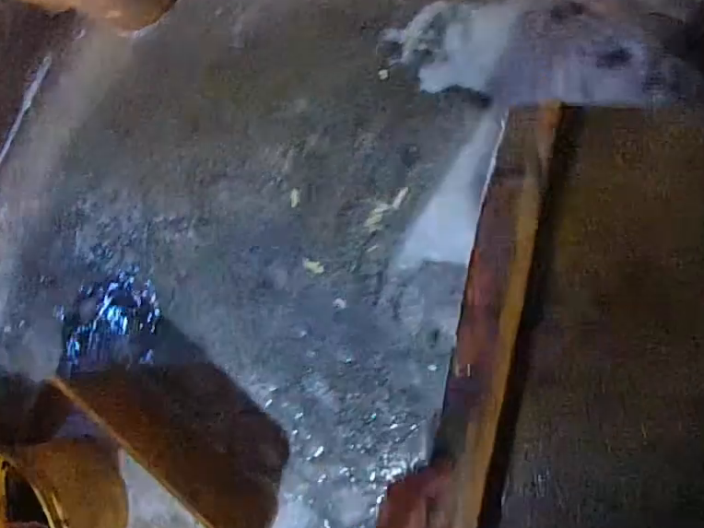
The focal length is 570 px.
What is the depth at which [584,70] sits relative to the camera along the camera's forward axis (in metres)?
1.00

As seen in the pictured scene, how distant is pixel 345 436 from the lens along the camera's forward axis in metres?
1.13

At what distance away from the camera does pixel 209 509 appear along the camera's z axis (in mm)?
1159

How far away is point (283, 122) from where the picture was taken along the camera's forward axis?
1.19 meters

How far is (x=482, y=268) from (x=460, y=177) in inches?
21.75

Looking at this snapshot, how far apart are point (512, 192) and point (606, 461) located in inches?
11.34

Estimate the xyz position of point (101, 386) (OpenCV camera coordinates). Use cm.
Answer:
(-63.5, 27.9, 127.6)

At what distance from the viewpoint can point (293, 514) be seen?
113.5 centimetres

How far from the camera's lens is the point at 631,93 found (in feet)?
3.18

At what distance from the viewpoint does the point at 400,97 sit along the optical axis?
44.22 inches

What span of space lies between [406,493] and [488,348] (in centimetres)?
17.3

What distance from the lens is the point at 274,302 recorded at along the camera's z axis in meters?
1.18

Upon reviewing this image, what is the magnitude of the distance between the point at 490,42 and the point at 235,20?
0.59 meters

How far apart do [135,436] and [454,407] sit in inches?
37.59

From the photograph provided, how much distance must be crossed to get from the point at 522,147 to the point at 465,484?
336mm

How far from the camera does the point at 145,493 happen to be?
981 millimetres

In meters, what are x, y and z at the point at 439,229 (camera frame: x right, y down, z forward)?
(0.170, -0.067, 1.093)

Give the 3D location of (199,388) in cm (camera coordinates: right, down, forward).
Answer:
(-34.7, 26.2, 120.4)
